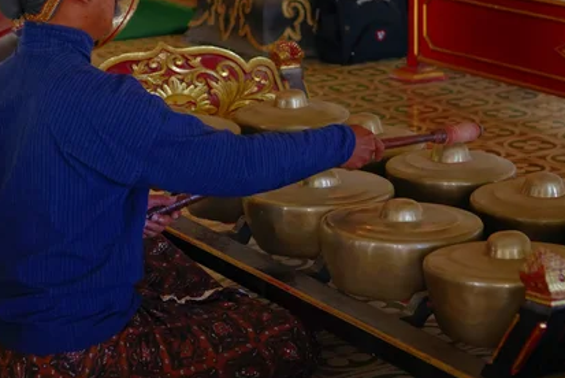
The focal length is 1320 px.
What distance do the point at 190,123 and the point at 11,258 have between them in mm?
376

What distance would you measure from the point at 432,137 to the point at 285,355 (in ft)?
1.73

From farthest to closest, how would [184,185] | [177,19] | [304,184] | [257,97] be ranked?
1. [177,19]
2. [257,97]
3. [304,184]
4. [184,185]

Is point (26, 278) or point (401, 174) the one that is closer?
point (26, 278)

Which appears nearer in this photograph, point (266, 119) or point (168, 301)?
point (168, 301)

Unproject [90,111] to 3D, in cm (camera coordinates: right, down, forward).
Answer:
(-29, -12, 203)

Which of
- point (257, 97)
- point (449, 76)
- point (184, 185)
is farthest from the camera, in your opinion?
point (449, 76)

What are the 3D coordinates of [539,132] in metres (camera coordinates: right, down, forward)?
(0.86, -0.19, 4.39)

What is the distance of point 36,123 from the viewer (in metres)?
2.05

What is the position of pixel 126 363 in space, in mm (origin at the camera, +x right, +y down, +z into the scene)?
(-261, 292, 2229)

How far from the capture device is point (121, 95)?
203cm

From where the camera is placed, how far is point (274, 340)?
2.32m

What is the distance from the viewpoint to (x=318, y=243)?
8.00 feet

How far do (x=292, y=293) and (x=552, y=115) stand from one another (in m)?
2.51

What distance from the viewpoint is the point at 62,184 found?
208 cm

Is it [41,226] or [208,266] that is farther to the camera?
[208,266]

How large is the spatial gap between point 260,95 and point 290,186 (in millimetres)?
759

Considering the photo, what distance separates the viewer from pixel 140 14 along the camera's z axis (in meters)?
6.83

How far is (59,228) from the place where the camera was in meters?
2.11

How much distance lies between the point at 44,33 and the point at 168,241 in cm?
66

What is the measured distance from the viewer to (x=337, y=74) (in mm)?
5385

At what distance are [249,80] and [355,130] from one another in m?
1.08

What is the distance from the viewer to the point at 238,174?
6.78 feet
